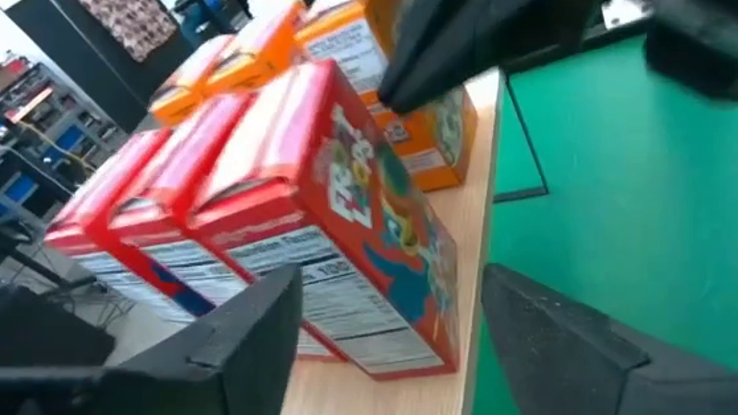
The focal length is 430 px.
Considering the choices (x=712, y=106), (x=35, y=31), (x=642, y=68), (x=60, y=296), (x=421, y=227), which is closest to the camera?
(x=421, y=227)

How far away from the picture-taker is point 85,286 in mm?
2794

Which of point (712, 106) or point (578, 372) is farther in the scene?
point (712, 106)

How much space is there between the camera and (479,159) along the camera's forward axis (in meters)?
0.269

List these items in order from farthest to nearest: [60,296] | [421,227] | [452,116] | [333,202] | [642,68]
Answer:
[60,296] > [642,68] > [452,116] > [421,227] > [333,202]

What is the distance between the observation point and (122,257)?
196 millimetres

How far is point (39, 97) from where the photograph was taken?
413.1cm

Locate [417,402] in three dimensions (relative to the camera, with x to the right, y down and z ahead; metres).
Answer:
(0.020, 0.083, 0.183)

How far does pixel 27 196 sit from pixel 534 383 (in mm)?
4423

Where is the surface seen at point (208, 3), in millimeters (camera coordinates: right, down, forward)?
(-1496, -1900, 3900)

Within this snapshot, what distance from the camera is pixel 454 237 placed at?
23.5 centimetres

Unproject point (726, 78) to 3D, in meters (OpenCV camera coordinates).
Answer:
(0.122, -0.044, 0.149)

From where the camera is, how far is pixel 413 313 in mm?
161

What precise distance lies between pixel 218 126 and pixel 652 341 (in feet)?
0.523

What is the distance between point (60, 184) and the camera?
2658 millimetres

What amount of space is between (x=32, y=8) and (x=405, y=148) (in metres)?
5.402

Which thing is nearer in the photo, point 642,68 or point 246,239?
point 246,239

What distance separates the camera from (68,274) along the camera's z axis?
2939 millimetres

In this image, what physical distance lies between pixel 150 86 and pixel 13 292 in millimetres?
3618

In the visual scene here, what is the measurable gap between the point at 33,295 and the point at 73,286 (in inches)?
33.79

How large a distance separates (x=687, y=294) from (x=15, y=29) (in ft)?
17.891

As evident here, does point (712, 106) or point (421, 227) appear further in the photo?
point (712, 106)

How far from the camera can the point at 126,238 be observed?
167 millimetres
